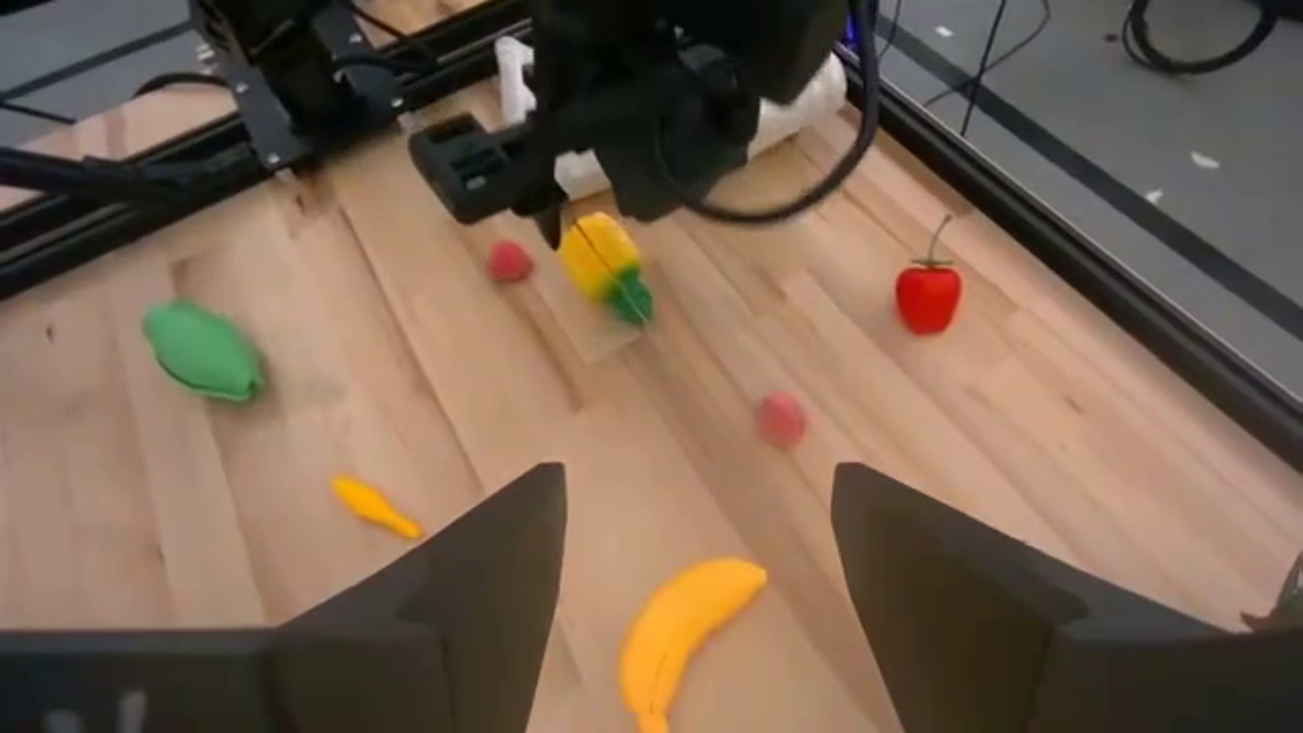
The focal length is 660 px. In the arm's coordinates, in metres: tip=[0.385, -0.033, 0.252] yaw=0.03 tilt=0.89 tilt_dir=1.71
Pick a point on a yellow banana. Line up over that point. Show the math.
Yellow banana: pixel (689, 622)
Spot straight below the gripper: (737, 663)
Error right in the picture ~ -0.023 m
Error up in the picture ~ 0.016 m
Picture right, in the arm's axes = (cos(yaw), sin(yaw)) = (cos(0.03), sin(0.03)) = (1.000, 0.030)
Picture up, in the arm's axes = (-sin(yaw), cos(yaw)) = (-0.030, 1.000)
Move = error right * picture right + error up * picture up = -0.023 * (1.000, 0.030) + 0.016 * (-0.030, 1.000) = (-0.023, 0.015) m
Goal = tip + move = (0.385, -0.033) + (-0.023, 0.015) = (0.362, -0.018) m
Distance to move = sqrt((-0.023)**2 + 0.015**2) = 0.027 m
Lined up to begin with (within 0.02 m)? 0.027 >= 0.02, so no
